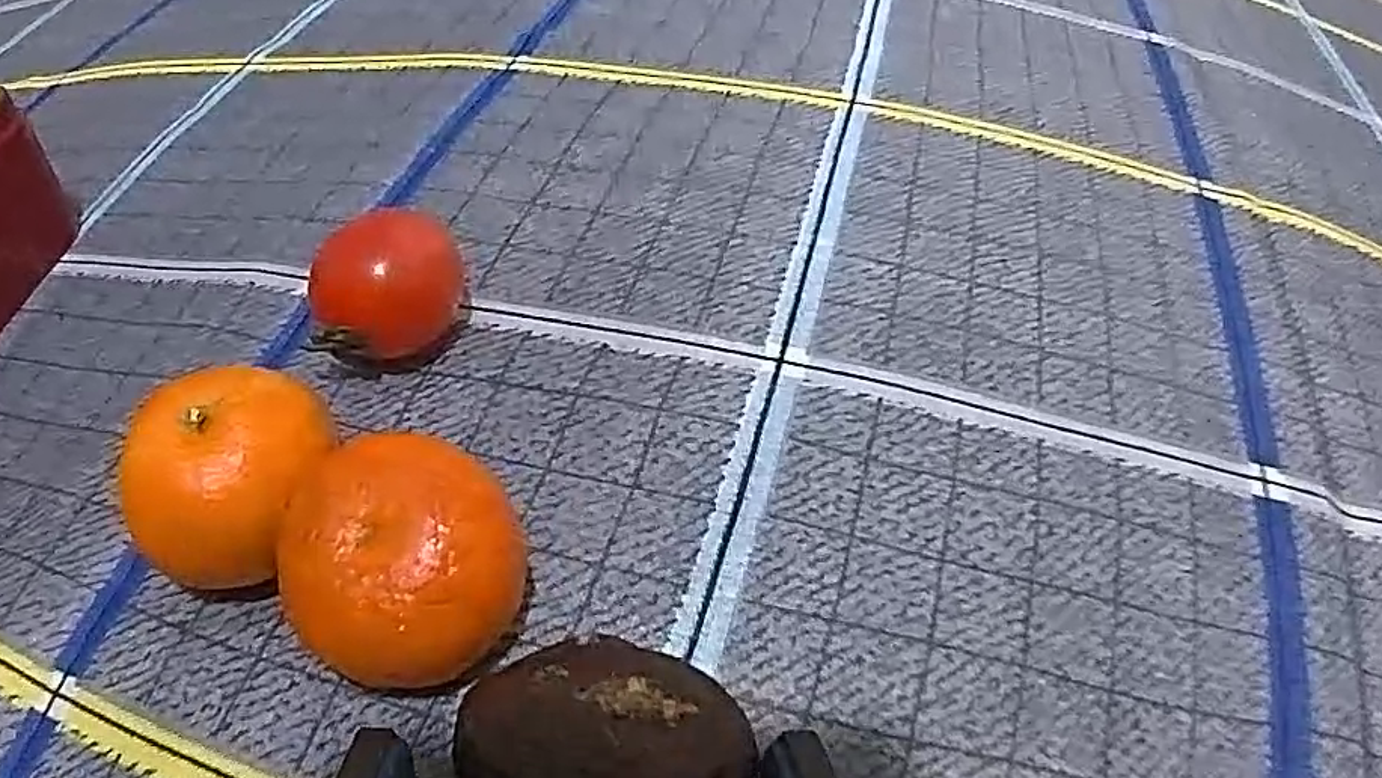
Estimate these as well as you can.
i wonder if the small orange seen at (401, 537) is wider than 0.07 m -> nope
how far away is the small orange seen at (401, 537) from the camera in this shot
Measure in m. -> 0.126 m
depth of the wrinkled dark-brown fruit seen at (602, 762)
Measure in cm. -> 10.7 cm
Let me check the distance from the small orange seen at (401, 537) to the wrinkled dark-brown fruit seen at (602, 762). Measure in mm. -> 42 mm
